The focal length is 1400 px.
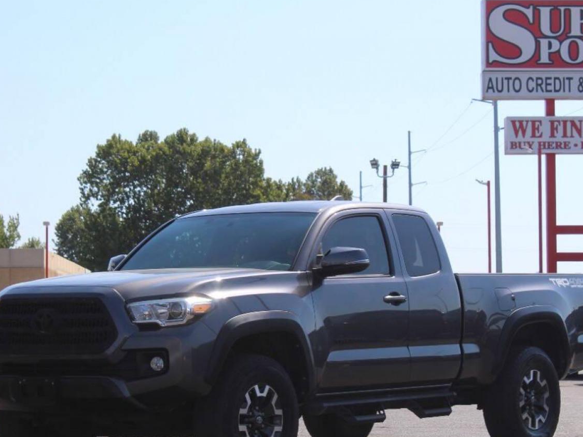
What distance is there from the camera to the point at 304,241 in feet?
33.2

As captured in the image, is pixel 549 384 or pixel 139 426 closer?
pixel 139 426

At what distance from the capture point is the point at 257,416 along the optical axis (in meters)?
9.30

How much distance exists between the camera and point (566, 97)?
149ft

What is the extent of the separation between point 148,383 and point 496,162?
166 ft

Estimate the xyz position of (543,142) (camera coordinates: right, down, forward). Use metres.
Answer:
(8.31, -2.52, 46.09)

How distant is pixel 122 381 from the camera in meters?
8.73

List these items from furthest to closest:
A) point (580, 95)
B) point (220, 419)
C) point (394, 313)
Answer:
point (580, 95)
point (394, 313)
point (220, 419)

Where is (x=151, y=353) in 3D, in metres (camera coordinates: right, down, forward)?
(-0.88, 0.85, 8.78)

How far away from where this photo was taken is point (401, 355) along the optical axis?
34.6 feet

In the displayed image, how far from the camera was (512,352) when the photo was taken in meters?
12.0

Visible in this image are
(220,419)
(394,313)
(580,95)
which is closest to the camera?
(220,419)

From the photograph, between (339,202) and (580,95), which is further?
(580,95)

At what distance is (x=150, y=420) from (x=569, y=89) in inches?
1502

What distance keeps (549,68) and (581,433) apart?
3328 centimetres

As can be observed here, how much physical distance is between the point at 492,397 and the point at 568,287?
1.50 m

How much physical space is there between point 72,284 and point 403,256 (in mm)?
2983

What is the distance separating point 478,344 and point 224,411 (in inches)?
122

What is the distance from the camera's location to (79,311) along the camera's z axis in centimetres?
897

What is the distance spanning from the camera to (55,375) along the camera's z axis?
8999 mm

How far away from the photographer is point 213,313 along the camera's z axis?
355 inches

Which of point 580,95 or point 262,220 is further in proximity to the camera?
point 580,95

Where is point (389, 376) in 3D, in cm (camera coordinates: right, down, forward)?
(73, 118, 1046)
